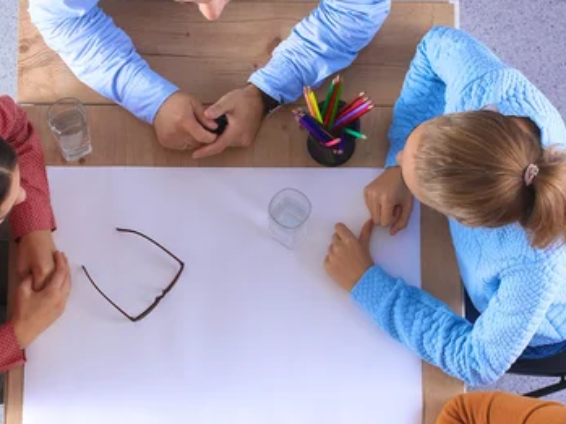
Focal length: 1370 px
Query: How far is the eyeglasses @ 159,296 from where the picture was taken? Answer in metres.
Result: 2.310 m.
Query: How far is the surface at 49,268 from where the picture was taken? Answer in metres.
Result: 2.314 m.
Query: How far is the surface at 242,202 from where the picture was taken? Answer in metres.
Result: 2.355 m.
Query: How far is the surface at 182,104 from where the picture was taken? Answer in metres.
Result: 2.337 m.
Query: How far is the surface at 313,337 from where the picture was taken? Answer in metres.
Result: 2.308 m.
